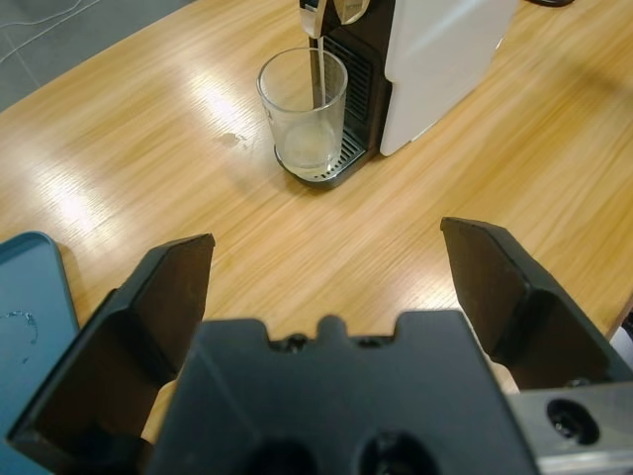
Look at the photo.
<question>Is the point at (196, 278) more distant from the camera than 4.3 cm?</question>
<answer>yes</answer>
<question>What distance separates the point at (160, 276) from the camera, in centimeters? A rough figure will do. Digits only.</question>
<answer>8</answer>
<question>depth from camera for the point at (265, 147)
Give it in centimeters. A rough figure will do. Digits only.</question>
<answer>35</answer>
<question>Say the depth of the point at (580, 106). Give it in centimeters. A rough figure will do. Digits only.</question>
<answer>36</answer>
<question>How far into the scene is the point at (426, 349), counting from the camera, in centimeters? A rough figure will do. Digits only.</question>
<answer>5</answer>
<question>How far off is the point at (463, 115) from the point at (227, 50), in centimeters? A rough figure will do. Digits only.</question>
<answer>33</answer>
